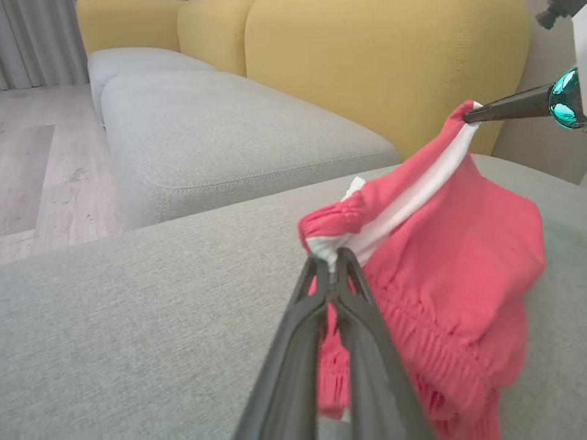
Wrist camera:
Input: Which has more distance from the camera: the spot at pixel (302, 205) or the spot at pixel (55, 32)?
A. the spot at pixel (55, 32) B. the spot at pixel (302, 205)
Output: A
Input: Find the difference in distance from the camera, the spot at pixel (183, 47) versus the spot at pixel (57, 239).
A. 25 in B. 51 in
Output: B
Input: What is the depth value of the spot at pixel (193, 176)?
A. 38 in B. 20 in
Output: B
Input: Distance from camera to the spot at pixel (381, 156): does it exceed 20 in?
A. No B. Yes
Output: B
